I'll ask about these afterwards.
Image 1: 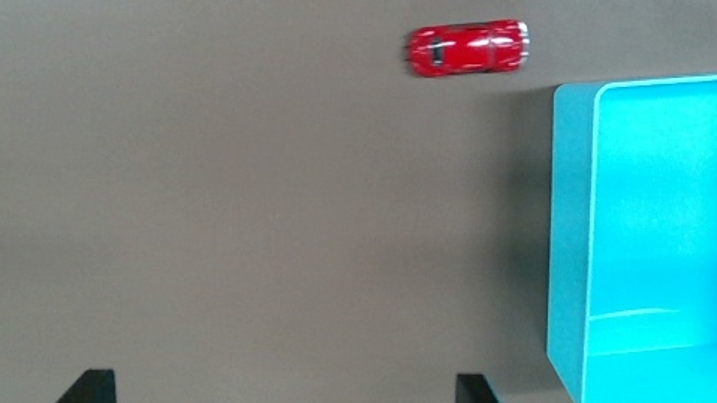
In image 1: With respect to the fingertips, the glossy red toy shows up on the right side of the frame.
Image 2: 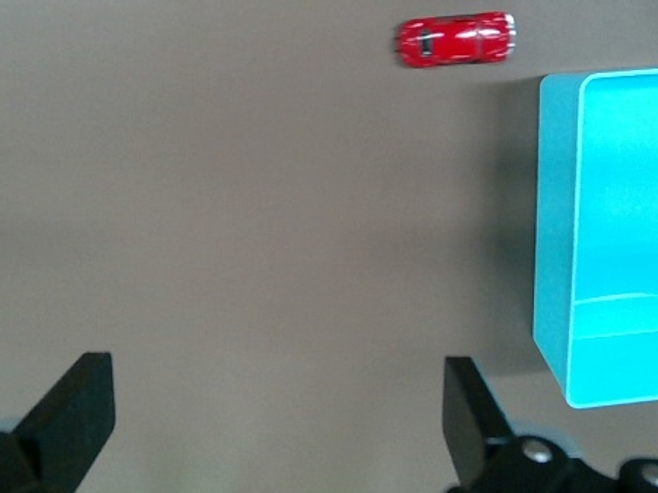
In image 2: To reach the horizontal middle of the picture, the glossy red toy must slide left.
